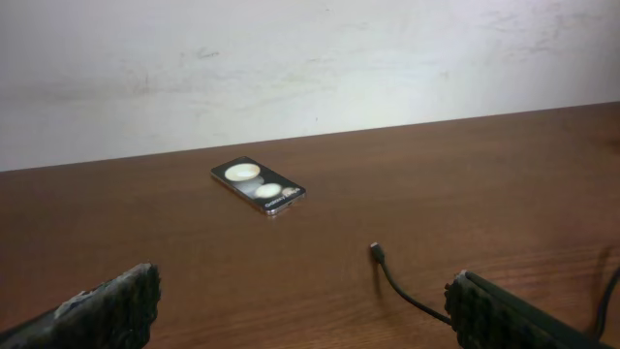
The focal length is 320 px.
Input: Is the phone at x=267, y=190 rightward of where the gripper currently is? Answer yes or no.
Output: No
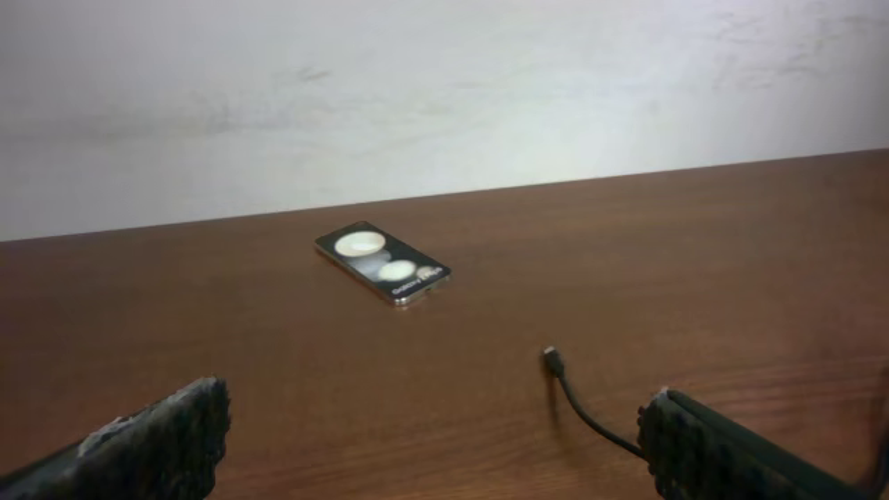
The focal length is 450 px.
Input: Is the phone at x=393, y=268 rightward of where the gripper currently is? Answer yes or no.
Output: No
